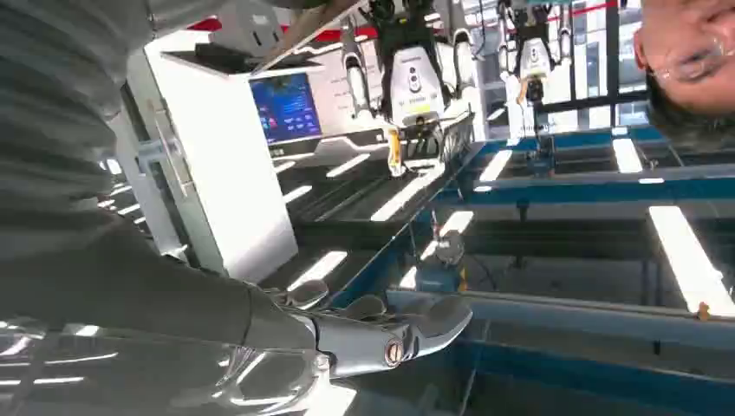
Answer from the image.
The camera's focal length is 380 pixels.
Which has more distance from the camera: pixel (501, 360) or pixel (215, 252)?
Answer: pixel (215, 252)
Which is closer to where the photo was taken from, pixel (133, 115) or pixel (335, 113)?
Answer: pixel (133, 115)
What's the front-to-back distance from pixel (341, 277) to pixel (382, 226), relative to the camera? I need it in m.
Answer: 0.68 m
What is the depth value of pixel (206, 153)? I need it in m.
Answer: 3.21 m
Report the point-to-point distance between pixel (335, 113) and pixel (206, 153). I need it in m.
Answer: 3.77 m
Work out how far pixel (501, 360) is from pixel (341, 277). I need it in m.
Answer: 1.50 m
